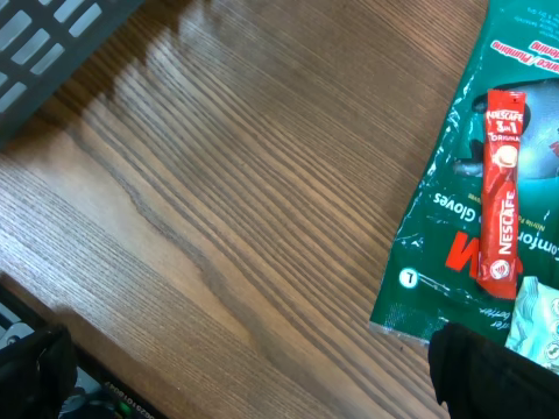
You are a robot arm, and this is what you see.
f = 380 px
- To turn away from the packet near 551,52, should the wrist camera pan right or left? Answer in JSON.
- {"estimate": "left"}
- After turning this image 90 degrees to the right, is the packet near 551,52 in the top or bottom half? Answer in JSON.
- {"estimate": "bottom"}
